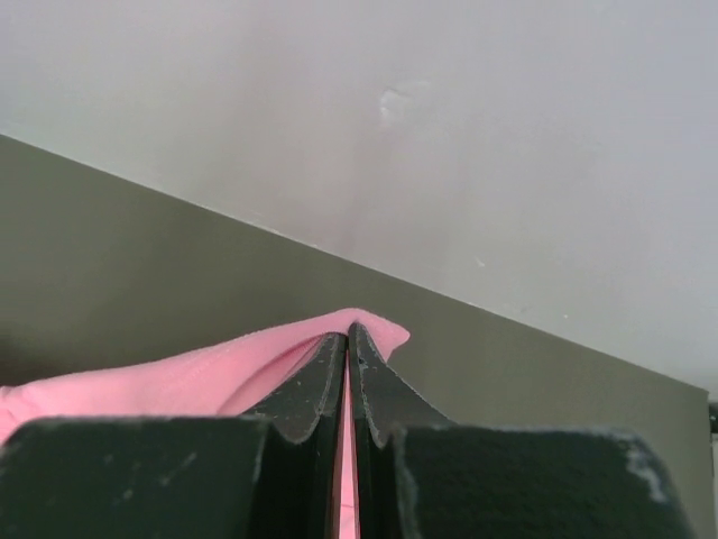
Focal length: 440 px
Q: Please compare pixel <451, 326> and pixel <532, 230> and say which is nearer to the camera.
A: pixel <532, 230>
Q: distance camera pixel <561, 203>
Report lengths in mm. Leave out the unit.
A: 227
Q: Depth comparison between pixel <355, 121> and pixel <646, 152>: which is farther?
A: pixel <355, 121>
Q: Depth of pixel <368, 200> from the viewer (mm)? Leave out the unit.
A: 271
